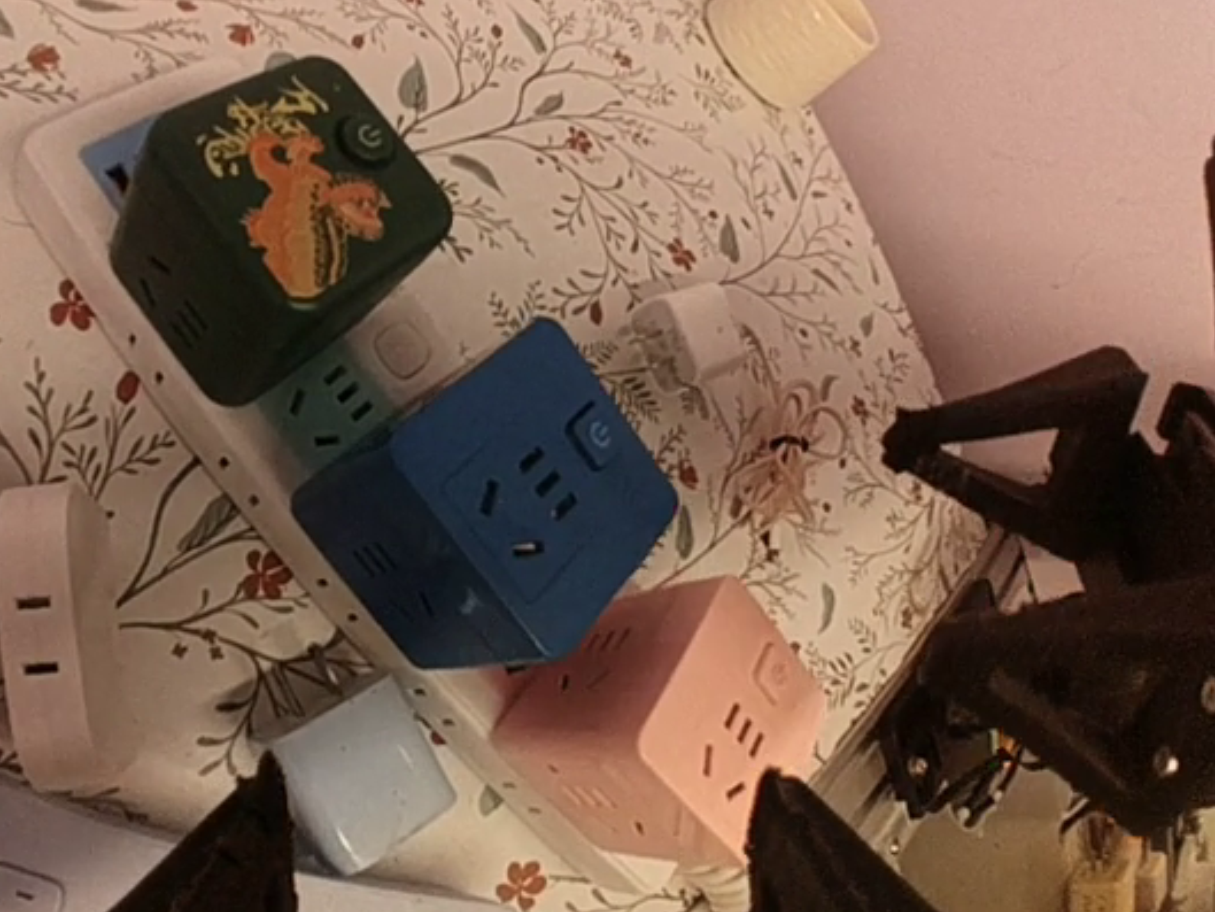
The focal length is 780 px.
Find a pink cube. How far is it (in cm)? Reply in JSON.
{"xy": [651, 731], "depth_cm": 16.4}
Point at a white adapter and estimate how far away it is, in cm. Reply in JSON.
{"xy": [74, 729], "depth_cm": 12.4}
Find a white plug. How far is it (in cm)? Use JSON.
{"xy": [687, 329], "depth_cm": 31.7}
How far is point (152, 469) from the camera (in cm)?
20.2
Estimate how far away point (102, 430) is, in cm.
19.5
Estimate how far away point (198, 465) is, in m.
0.210
